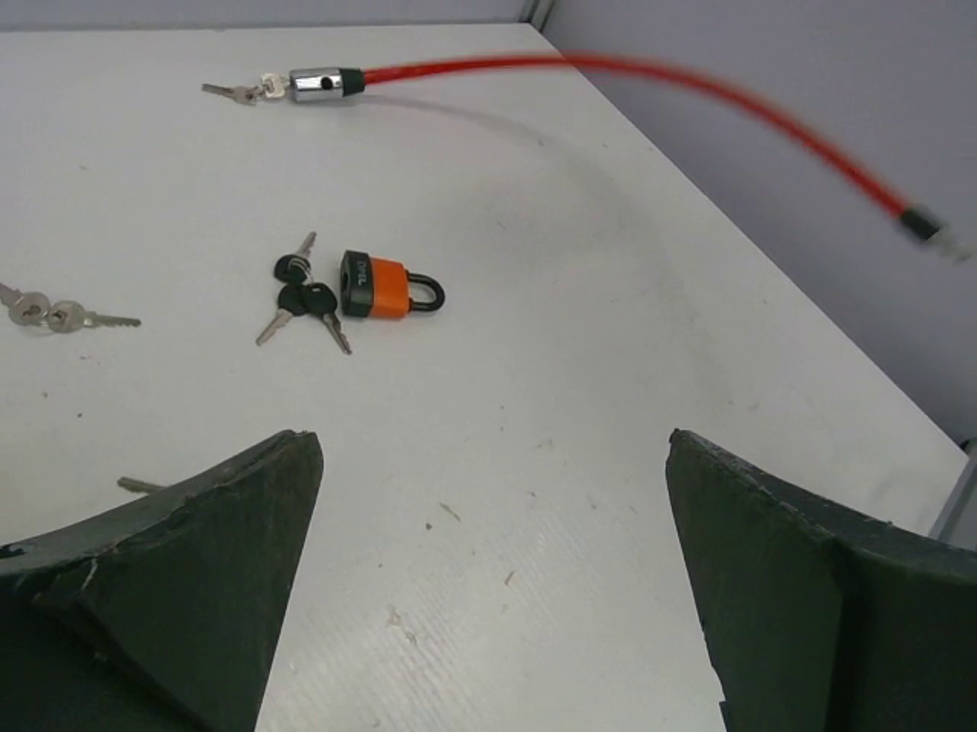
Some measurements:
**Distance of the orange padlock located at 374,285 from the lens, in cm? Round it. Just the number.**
39

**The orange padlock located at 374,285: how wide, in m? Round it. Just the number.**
0.04

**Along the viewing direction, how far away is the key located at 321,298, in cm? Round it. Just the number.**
39

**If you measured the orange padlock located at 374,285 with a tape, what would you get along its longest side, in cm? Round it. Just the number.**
7

